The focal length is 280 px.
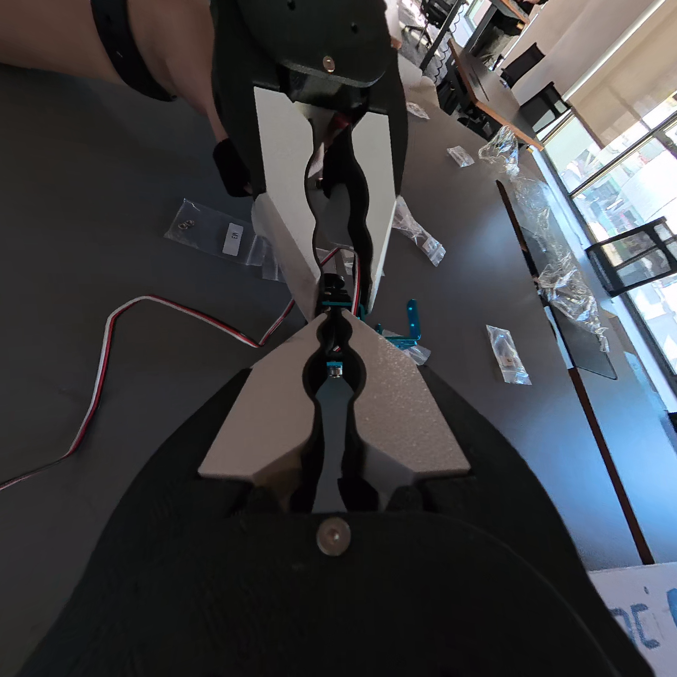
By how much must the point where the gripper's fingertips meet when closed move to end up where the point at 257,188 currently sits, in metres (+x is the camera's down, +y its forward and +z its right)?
(-0.051, -0.032, -0.033)

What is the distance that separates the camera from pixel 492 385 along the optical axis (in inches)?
10.45

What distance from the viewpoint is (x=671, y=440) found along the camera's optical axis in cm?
134.0

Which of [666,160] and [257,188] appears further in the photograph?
[666,160]

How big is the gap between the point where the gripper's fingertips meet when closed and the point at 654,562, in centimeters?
37.2

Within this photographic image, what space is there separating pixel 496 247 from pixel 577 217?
4289mm

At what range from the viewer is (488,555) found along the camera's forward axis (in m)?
0.048

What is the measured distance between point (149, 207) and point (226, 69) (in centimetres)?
11.6

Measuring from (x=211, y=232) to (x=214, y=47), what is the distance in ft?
0.359

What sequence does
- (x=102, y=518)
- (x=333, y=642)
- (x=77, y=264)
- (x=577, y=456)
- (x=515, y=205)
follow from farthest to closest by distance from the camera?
(x=515, y=205)
(x=577, y=456)
(x=77, y=264)
(x=102, y=518)
(x=333, y=642)

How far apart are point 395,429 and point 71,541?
13.8 cm

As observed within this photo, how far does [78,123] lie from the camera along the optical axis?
0.194 metres

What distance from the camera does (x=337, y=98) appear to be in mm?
140

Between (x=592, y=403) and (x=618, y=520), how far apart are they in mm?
122

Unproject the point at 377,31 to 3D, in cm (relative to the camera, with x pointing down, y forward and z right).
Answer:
(-14.5, 13.4, 1.9)

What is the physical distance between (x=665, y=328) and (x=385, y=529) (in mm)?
3887

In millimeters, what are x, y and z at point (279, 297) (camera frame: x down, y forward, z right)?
(-30, 205, -43)

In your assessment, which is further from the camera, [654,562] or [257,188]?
[654,562]

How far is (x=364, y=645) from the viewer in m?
0.039

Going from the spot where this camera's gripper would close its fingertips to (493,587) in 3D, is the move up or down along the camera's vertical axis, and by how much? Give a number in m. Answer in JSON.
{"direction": "down", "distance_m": 0.052}

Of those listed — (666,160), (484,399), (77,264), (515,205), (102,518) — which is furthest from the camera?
(666,160)

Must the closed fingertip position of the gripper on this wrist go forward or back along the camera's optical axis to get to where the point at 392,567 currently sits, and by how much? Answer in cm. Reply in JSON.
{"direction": "back", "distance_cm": 10.7}

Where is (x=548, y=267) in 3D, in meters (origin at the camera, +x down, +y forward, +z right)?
(-0.107, 0.426, 0.315)

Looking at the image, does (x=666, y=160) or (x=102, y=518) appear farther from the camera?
(x=666, y=160)

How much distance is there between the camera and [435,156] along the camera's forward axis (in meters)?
0.445

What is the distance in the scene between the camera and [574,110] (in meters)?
3.596

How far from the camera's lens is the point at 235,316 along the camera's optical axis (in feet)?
0.603
